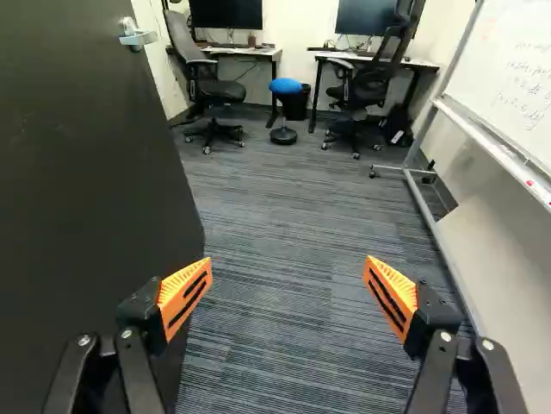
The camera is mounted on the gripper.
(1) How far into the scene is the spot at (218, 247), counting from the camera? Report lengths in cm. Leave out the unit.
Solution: 126
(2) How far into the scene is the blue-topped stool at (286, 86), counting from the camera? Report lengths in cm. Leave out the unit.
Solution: 188
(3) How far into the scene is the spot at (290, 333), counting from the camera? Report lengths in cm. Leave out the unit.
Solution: 93
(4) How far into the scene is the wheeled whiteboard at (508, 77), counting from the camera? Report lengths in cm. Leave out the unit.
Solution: 87
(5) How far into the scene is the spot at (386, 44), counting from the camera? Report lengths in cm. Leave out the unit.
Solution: 152
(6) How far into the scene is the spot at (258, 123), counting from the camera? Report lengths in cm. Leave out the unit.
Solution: 269
